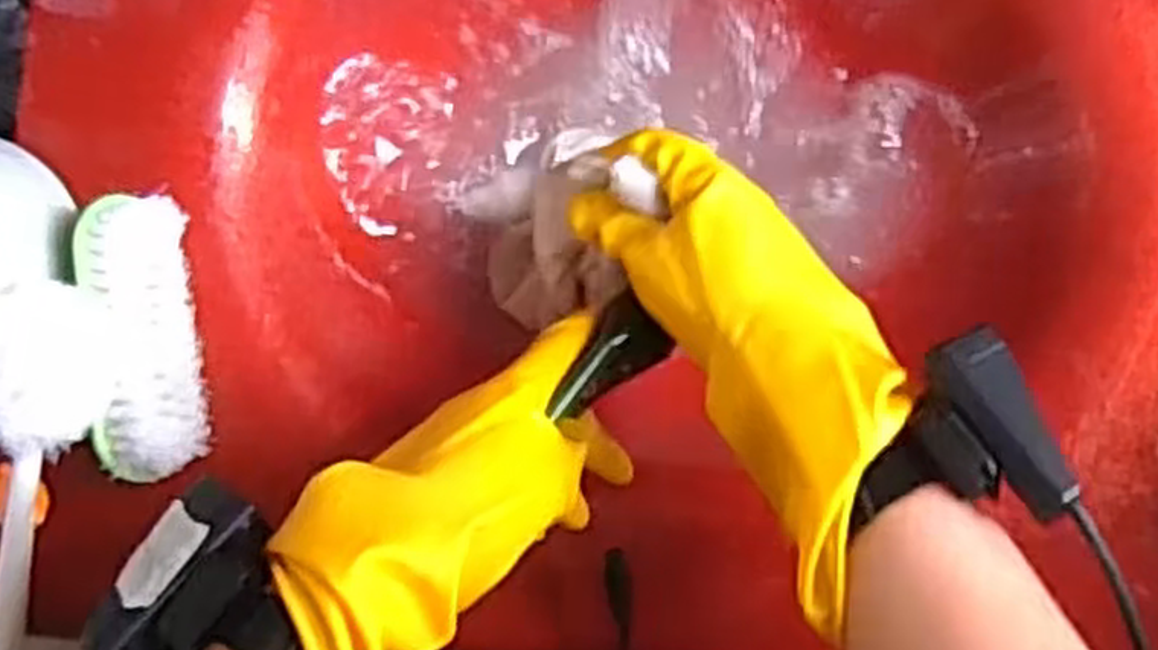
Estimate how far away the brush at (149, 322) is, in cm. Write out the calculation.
Opposite edges: (122, 194), (153, 485)
Actual size across the view ~ 13.4 cm
Apparent size = sqrt((153 - 122)**2 + (485 - 194)**2) = 293 px
Focal length ~ 1160 px
Distance from the camera = focal length * actual size / apparent size = 1160 * 13.4 / 293 = 53.1 cm
